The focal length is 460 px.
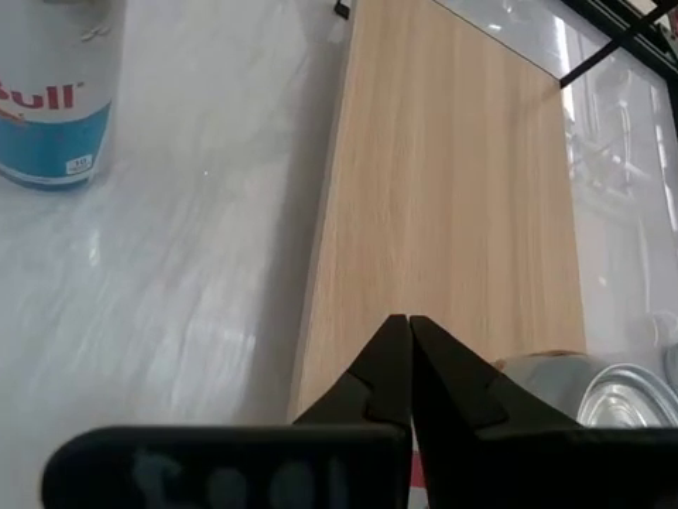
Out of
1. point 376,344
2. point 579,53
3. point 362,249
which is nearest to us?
point 376,344

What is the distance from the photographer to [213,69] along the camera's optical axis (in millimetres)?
285

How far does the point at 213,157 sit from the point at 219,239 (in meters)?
0.050

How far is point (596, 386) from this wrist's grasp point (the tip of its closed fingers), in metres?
0.070

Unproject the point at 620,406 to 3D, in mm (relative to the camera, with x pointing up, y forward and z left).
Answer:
(-46, 134, -86)

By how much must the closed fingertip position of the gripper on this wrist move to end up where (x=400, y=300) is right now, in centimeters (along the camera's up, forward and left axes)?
(-0.5, 13.8, -1.8)

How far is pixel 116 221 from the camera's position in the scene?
0.231m

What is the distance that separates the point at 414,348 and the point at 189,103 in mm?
235

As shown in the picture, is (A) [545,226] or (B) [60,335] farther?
(A) [545,226]

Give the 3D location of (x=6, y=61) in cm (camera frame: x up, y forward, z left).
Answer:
(5.6, 13.6, 9.6)

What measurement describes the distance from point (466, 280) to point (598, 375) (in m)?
0.142

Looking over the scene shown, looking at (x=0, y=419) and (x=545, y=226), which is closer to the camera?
(x=0, y=419)

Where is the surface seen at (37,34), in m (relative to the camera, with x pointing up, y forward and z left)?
(0.060, 0.128, 0.082)

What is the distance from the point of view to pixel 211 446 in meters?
0.034

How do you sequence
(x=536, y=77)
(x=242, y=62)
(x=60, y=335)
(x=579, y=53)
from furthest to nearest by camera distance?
(x=579, y=53)
(x=536, y=77)
(x=242, y=62)
(x=60, y=335)

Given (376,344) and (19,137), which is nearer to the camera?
(376,344)

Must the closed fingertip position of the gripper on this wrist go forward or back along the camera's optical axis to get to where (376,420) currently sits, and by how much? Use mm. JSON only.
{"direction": "back", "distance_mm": 49}

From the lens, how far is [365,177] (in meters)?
0.262

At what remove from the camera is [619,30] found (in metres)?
0.577

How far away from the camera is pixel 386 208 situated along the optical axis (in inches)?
10.32

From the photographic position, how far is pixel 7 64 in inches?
5.40

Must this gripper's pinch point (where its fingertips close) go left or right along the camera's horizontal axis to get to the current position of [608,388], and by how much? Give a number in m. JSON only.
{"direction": "right", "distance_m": 0.066}

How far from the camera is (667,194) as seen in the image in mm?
527

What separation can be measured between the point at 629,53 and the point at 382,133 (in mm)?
538

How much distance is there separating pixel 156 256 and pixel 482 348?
0.186 metres

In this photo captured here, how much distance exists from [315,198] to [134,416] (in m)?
0.156

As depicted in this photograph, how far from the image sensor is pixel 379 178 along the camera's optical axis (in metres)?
0.267
